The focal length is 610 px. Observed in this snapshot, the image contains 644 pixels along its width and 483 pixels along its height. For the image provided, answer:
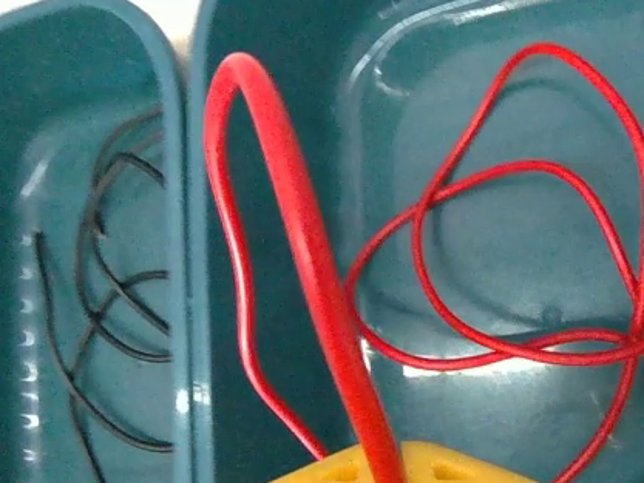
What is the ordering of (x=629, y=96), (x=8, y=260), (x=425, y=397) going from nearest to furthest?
(x=629, y=96)
(x=425, y=397)
(x=8, y=260)

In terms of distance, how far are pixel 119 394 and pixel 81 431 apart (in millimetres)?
27

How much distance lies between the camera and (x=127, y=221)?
267 mm

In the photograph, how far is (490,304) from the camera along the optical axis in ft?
0.61

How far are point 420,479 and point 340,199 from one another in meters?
0.14

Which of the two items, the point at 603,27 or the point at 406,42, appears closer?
the point at 603,27

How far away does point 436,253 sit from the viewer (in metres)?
0.20

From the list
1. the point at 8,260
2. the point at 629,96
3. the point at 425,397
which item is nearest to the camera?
the point at 629,96

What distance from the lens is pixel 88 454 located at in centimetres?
26.9

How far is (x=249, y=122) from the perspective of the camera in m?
0.18

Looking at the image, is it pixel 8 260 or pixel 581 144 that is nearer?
pixel 581 144

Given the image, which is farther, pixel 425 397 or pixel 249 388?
pixel 425 397

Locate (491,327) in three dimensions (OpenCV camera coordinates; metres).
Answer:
(0.053, 0.027, 0.187)

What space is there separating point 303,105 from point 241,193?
44mm

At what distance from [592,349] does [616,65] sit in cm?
8.5

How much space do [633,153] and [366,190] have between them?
0.285 ft

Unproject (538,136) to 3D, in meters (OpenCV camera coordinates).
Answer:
(0.067, -0.033, 0.183)

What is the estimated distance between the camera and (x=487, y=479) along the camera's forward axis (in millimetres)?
75

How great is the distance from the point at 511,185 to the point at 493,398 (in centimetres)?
6.7

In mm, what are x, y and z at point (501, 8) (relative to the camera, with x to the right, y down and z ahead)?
(57, -75, 190)

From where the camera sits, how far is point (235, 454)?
16.5 cm

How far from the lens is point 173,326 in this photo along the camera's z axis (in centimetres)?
16.6

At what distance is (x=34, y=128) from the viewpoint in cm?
28.2
